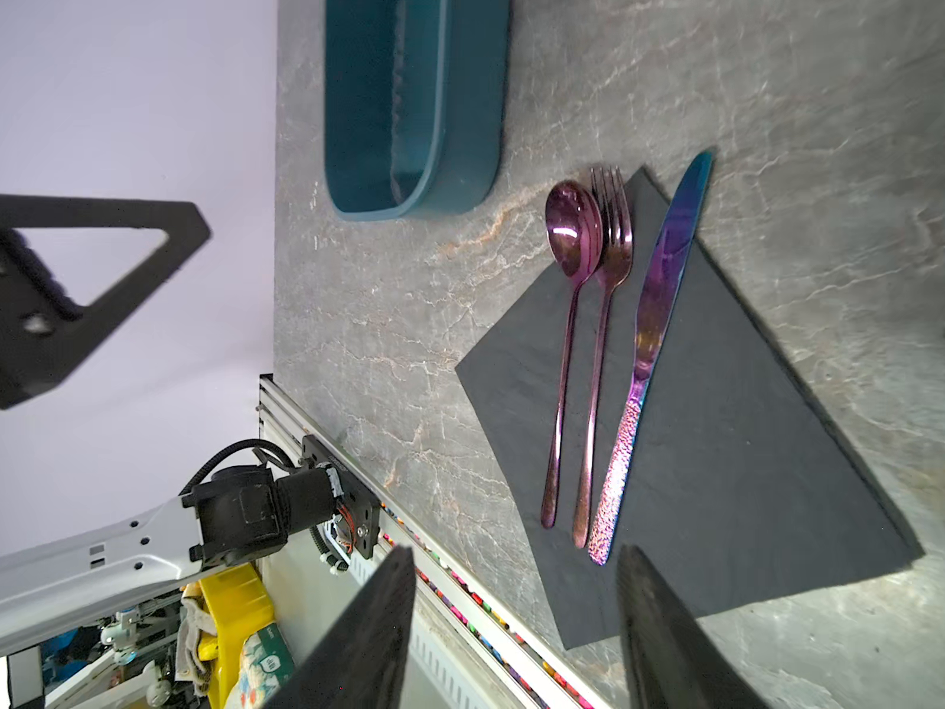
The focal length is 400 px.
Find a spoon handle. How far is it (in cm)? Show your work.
Pixel: (557, 436)
Endpoints: (546, 527), (575, 287)
Size in pixels = sqrt((575 - 546)**2 + (527 - 287)**2) = 242 px
True size ~ 15.4 cm
Distance from the camera = focal length * true size / size in pixels = 400 * 15.4 / 242 = 25.5 cm
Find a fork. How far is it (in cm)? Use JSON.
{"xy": [608, 190], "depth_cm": 23.1}
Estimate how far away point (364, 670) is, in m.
0.073
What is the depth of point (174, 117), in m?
0.542
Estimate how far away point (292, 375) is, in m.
0.608
